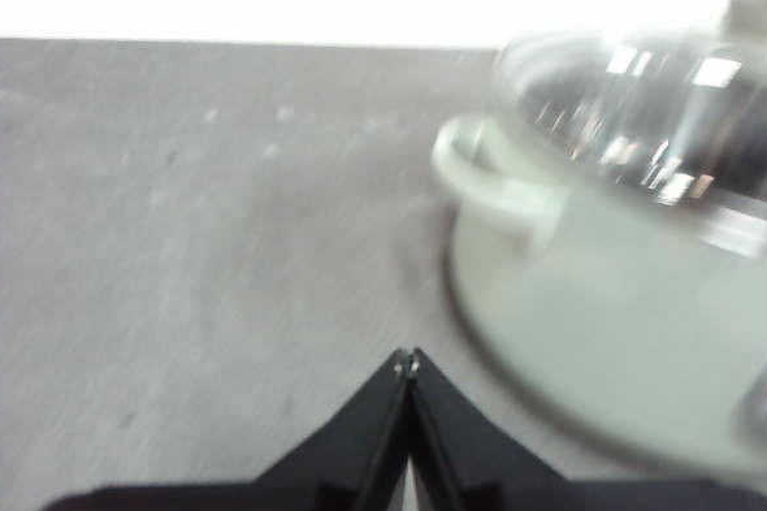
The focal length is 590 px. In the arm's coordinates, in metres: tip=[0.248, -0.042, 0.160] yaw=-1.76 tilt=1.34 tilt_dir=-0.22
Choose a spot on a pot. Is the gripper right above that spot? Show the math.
Pot: at (632, 314)
Where the gripper would land: below the image
Gap right in the image ≈ 0.095 m
Gap up in the image ≈ 0.084 m
Image right, in the arm's axes = (cos(yaw), sin(yaw)) = (cos(-1.76), sin(-1.76)) = (-0.188, -0.982)
Image up, in the arm's axes = (-sin(yaw), cos(yaw)) = (0.982, -0.188)
Move = gap right · image right + gap up · image up = 0.095 · (-0.188, -0.982) + 0.084 · (0.982, -0.188) = (0.065, -0.109) m
Target = tip + move = (0.248, -0.042) + (0.065, -0.109) = (0.313, -0.151) m
Distance to move = √(0.065² + (-0.109)²) = 0.127 m
Lined up (within 0.02 m)? 0.127 ≥ 0.02, so no
